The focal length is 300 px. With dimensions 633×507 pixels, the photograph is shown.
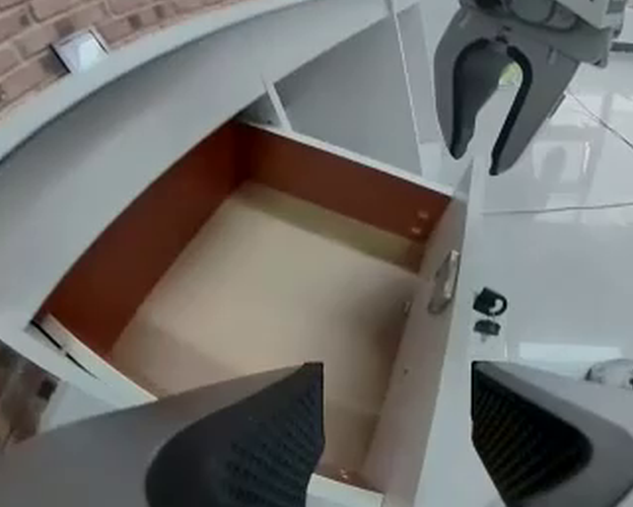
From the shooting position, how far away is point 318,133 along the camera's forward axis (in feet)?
2.94

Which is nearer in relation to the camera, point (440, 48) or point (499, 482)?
point (499, 482)

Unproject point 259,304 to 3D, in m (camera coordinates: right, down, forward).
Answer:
(-0.063, 0.056, 0.331)

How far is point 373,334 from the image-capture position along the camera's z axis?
309 mm

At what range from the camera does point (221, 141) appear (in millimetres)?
350

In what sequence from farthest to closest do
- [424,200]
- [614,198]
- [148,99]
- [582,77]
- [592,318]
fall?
[582,77] > [614,198] > [592,318] > [424,200] > [148,99]

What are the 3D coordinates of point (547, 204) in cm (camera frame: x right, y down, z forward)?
(74.3, -15.2, 76.9)

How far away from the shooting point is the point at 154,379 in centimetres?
28.4

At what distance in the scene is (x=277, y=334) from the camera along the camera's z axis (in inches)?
12.32

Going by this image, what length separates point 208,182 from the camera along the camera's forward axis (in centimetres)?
36.1

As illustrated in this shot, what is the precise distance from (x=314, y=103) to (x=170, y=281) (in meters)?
0.69

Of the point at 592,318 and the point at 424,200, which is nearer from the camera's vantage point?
the point at 424,200

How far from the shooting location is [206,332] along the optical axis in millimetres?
314

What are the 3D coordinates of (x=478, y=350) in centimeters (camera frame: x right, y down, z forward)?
(35.6, 23.1, 59.8)

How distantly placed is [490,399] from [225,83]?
31.2 cm

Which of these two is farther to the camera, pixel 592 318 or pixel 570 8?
pixel 592 318

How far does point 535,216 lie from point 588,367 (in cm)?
50.2

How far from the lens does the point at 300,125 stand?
2.959ft

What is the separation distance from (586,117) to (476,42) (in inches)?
59.34

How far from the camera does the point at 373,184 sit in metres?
0.32

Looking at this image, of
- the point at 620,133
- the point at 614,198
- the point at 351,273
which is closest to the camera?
the point at 351,273

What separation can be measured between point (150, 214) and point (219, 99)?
0.435 ft

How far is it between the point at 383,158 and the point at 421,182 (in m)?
0.62
